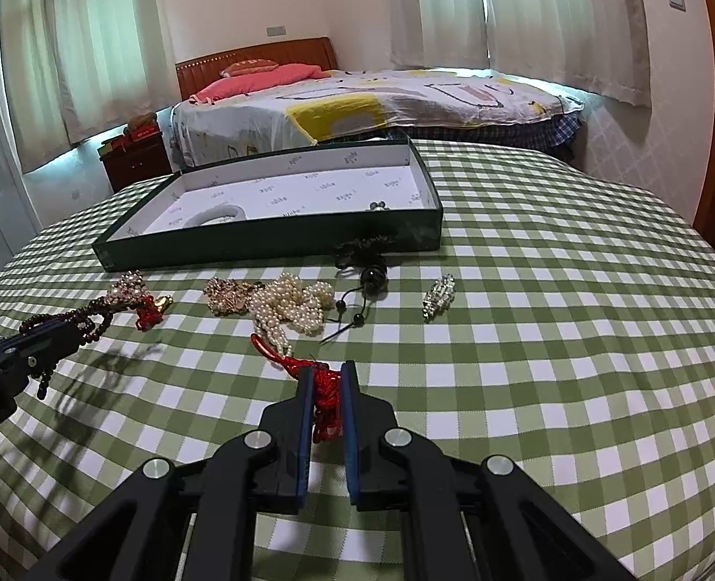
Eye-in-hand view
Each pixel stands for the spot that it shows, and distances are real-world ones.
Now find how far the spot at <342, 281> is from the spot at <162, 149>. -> about 223 cm
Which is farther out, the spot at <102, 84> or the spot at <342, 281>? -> the spot at <102, 84>
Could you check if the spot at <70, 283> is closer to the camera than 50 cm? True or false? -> true
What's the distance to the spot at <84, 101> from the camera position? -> about 141 cm
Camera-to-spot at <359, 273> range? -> about 23 cm
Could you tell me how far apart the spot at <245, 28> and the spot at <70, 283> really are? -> about 277 cm
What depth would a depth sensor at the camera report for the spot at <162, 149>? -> about 179 cm
